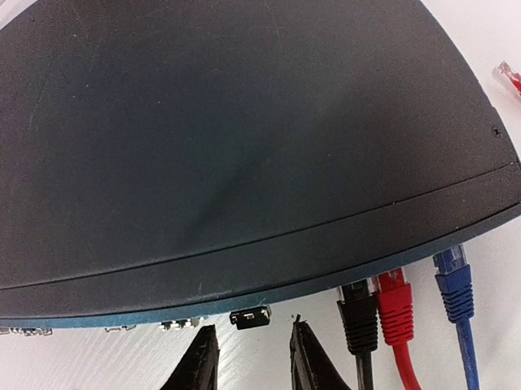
Suppose a light puff of air blows the blue plug @ <454, 281> slightly toward the camera's right. Do the blue plug @ <454, 281> and the black plug @ <358, 313> end up further apart or closer together?
Further apart.
If the camera swivels sideways, in which direction, right or left, is the red plug @ <397, 302> lost before it is ever centred?
Left.
If this image were projected onto a thin translucent screen, which side of the blue plug @ <454, 281> would the black plug @ <358, 313> seem to be on, left or right, to someone standing beside the projector?
Left.
In a left-right mirrored copy of the photo, which side of the red plug @ <397, 302> is the switch on, right or left?
Right.
